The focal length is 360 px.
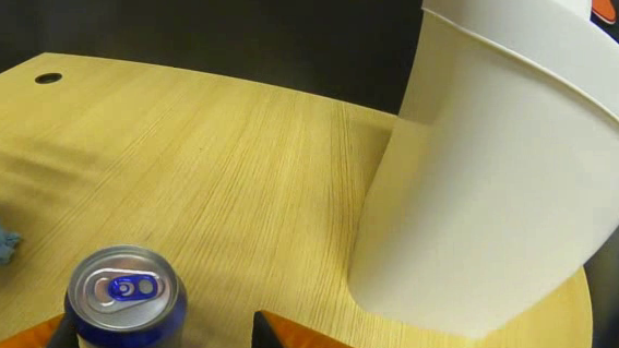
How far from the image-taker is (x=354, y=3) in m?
0.495

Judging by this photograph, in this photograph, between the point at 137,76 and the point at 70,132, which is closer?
the point at 70,132

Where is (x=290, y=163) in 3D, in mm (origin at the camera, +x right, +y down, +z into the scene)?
(-21, -15, 422)

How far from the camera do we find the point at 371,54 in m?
0.548

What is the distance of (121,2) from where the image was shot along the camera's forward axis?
0.513m

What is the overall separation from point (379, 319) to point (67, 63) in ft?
2.271

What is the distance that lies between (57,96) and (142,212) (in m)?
0.325

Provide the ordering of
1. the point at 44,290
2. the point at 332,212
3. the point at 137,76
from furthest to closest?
the point at 137,76 > the point at 332,212 > the point at 44,290

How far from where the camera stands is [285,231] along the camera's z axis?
330mm

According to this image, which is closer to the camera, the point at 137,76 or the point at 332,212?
the point at 332,212

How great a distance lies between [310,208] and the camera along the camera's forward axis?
0.365 m

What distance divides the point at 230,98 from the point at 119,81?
193 millimetres

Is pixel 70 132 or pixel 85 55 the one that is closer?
pixel 70 132

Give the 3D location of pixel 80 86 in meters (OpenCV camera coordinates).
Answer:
(-0.352, -0.172, 0.478)

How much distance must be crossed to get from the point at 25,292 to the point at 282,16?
542 millimetres

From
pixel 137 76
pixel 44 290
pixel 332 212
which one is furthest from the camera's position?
pixel 137 76

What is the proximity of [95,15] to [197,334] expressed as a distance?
25.11 inches

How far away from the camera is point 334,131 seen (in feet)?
1.671

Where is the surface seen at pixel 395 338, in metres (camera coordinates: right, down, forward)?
(0.084, 0.141, 0.260)

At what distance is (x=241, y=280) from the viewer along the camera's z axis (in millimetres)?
271

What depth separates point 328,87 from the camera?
60.7 cm

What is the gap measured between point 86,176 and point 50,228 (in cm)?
8.8

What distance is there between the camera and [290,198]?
1.219 feet
